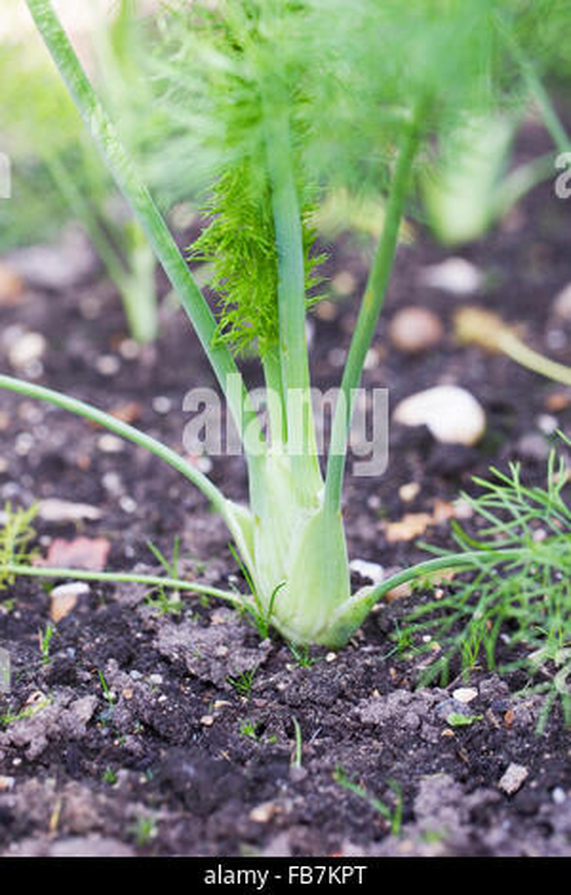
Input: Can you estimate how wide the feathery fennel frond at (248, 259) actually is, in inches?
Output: Roughly 2.2 in
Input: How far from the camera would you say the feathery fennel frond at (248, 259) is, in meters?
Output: Roughly 0.590 m
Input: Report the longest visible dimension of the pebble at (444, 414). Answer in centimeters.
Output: Roughly 4.7 cm
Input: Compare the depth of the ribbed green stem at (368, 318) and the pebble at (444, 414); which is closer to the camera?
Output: The ribbed green stem
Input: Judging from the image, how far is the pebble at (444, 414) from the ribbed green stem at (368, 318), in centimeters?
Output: Roughly 22.2 cm
